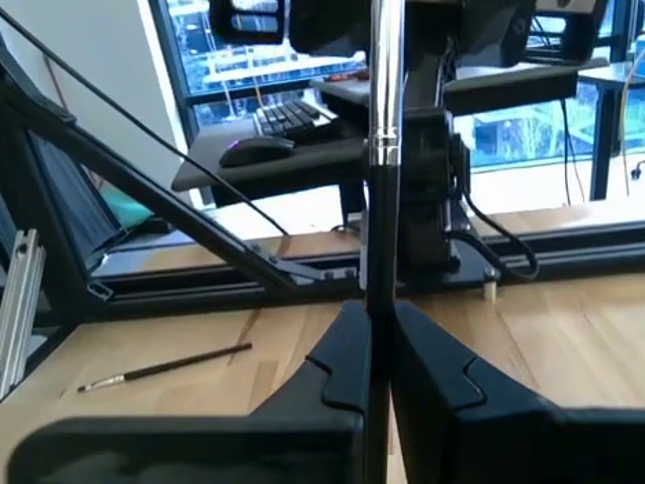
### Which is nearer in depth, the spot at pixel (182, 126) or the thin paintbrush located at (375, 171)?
The thin paintbrush located at (375, 171).

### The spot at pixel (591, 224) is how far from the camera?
That's 481mm.

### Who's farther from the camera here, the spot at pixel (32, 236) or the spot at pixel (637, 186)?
The farther one is the spot at pixel (637, 186).

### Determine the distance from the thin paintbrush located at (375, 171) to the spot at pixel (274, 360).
Straight line: 299mm.

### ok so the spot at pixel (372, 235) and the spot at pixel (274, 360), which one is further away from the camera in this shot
The spot at pixel (274, 360) is deeper.

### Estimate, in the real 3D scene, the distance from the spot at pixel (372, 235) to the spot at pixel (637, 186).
It's about 3264mm.

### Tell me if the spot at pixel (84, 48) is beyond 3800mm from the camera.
no

